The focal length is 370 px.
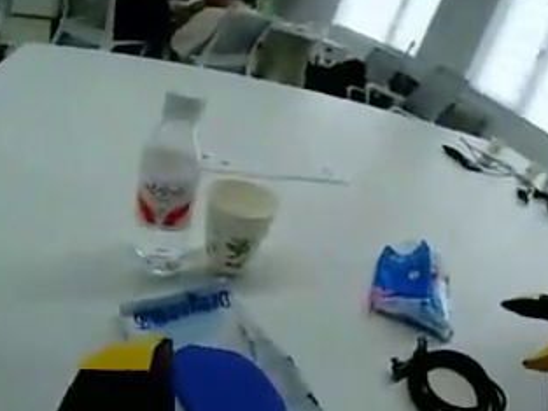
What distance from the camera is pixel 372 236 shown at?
533 millimetres

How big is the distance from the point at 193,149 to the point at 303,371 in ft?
0.689

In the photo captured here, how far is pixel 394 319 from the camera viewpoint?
1.278 ft

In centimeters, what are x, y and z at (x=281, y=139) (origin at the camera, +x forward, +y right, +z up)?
(74.8, 1.3, 13.5)

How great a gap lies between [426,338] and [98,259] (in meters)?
0.341

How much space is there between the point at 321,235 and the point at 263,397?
274 millimetres

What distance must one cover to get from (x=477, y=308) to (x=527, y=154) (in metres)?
2.270

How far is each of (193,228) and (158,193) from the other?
0.451 feet

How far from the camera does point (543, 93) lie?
2.005 metres

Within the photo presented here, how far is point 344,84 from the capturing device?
2.643m

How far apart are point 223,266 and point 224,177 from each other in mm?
208

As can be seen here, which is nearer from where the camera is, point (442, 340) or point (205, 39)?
point (442, 340)

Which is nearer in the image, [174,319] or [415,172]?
[174,319]

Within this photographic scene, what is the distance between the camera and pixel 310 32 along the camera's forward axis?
328.0cm

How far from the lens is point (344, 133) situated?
3.006 feet

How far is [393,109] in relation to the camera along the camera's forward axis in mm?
2104

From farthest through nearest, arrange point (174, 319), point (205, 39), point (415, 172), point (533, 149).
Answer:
point (533, 149) > point (205, 39) > point (415, 172) > point (174, 319)

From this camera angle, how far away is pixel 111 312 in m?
0.295

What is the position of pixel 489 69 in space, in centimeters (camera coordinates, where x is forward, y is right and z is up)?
(239.6, 164.6, 107.5)

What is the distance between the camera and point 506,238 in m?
0.677

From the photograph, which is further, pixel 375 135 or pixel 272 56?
pixel 272 56

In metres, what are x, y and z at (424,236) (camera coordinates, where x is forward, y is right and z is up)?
(0.578, 0.248, -0.055)

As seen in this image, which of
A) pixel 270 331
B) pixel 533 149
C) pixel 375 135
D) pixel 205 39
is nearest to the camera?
pixel 270 331
